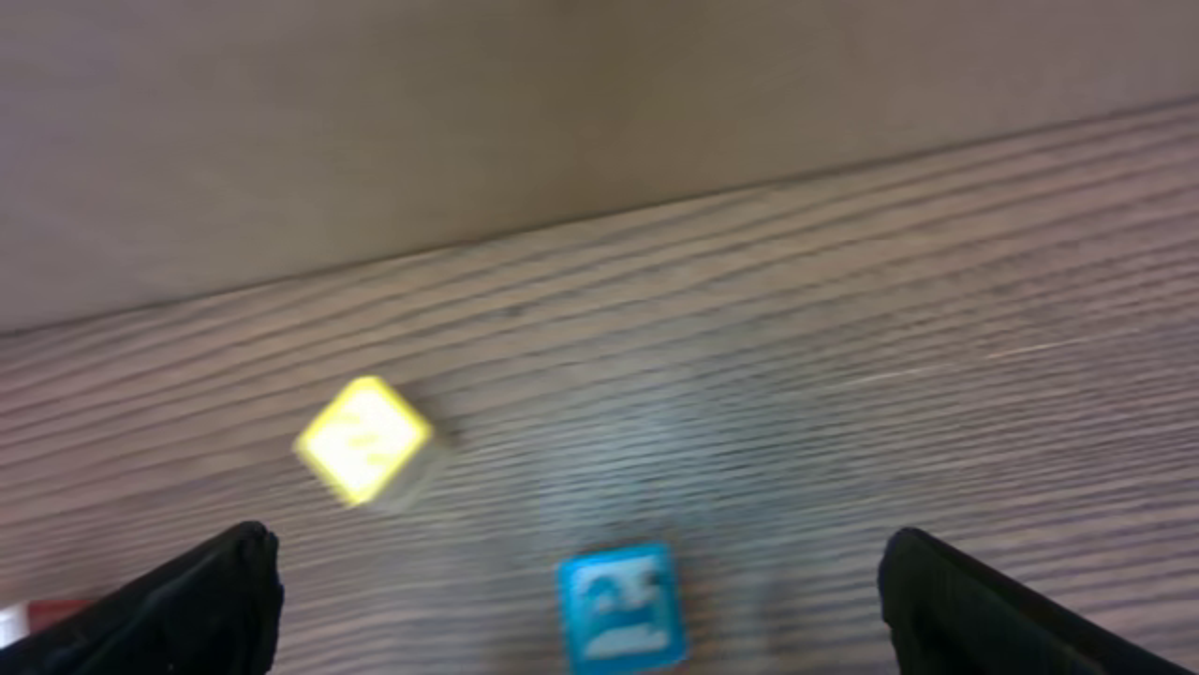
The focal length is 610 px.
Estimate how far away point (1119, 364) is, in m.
0.20
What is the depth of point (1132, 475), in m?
0.19
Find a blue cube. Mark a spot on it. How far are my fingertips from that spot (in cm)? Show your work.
Where the fingertips would meet: pixel (592, 558), depth ≈ 9.5 cm
Blue cube: pixel (619, 587), depth ≈ 16.1 cm
Ahead = object depth − fingertip depth = 16.1 − 9.5 = 6.6 cm
Right of the fingertips ≈ 0.7 cm
Down from the fingertips ≈ 3.2 cm
Distance = √(ahead² + right² + down²) = √(6.6² + 0.7² + 3.2²) = 7.4 cm
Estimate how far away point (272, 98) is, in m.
0.16
